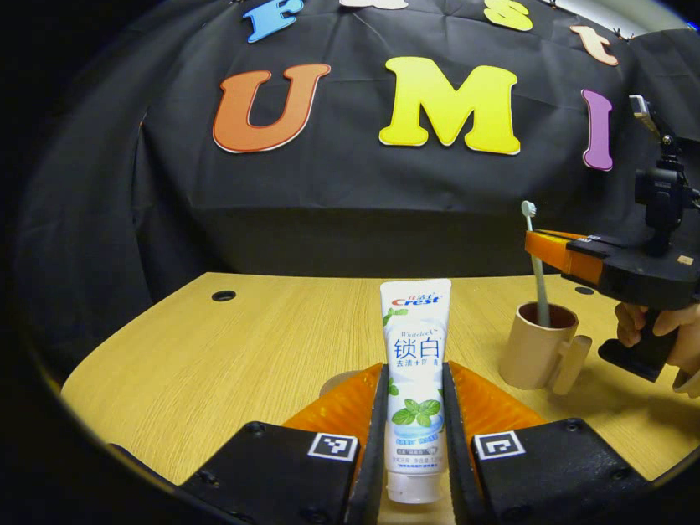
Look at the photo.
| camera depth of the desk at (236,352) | 14.9 inches. |
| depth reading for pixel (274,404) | 10.9 inches. |
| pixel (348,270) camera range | 25.0 inches. |
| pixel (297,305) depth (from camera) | 20.9 inches. |
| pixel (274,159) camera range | 22.2 inches. |
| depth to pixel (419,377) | 4.5 inches. |
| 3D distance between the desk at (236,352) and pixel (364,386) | 13.3 inches. |
